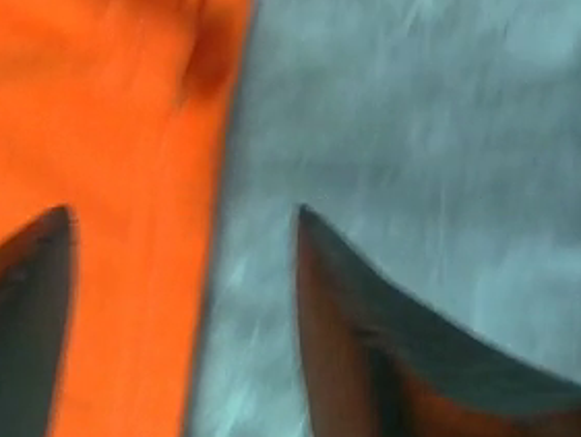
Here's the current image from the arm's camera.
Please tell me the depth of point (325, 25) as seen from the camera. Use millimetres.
173mm
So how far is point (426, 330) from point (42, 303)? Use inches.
2.3in
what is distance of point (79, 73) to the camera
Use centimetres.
17.5cm
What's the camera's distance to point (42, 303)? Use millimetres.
121mm
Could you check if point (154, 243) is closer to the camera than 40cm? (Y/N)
Y
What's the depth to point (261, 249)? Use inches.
7.7in
